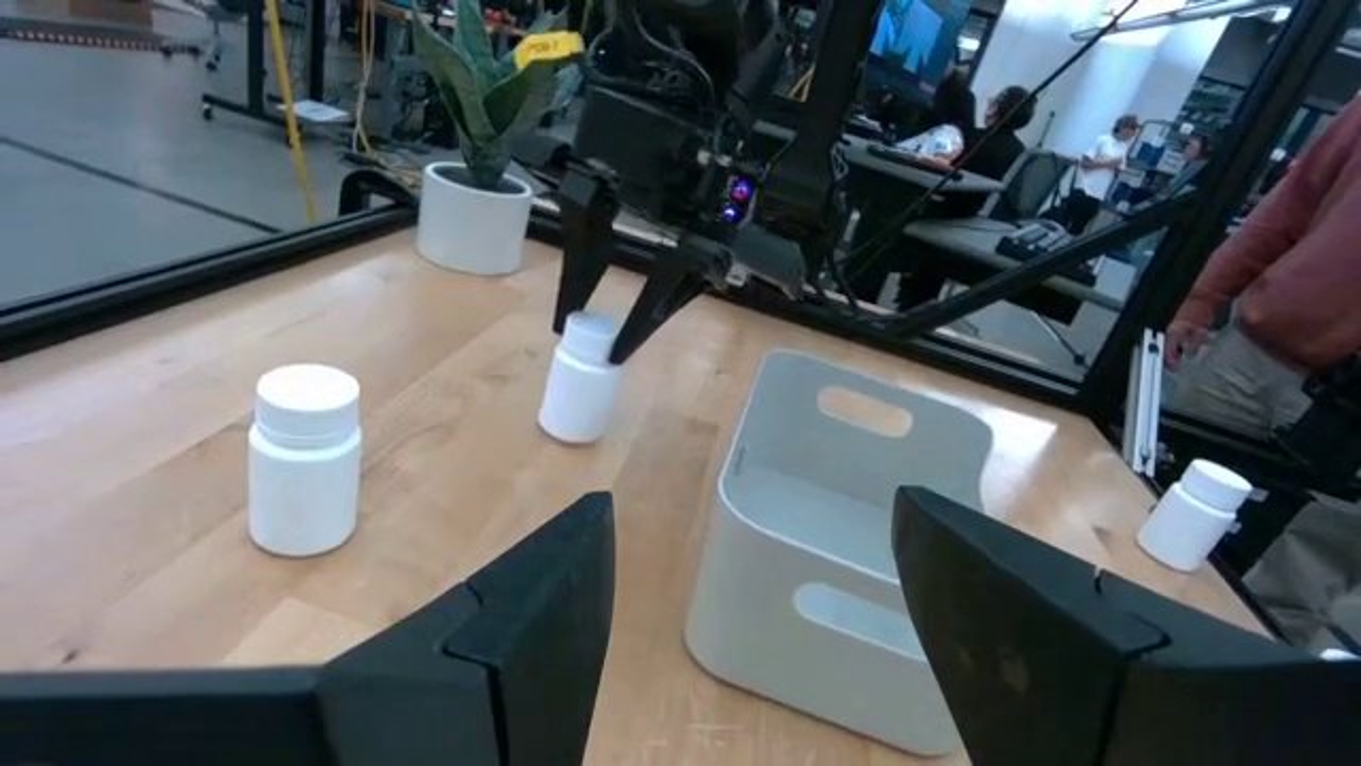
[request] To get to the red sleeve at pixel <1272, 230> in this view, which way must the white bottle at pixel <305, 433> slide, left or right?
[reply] right
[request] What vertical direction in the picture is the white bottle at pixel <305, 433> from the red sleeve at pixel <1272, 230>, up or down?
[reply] down
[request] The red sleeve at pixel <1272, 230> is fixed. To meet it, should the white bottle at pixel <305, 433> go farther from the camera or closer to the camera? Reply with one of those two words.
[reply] farther
